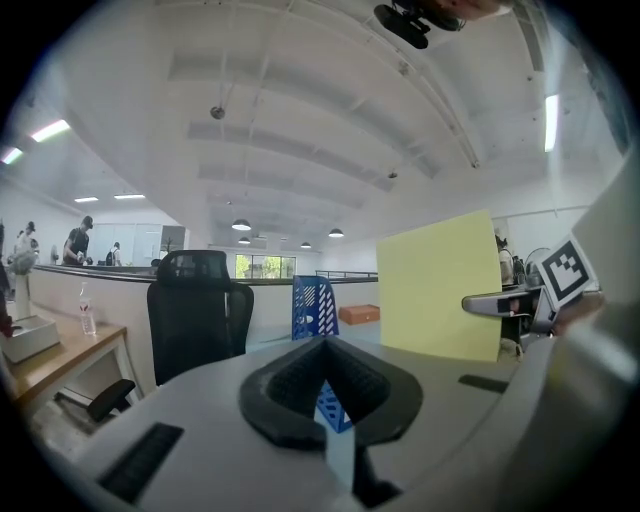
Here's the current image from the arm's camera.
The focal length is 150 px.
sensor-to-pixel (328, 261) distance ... 6.73 metres
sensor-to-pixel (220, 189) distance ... 3.81 metres
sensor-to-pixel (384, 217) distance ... 4.34 metres
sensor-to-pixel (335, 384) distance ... 0.09 metres
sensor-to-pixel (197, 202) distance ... 3.95 metres
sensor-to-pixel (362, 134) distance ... 2.36 metres
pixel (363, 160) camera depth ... 3.16 metres
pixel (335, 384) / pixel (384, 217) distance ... 4.85 metres
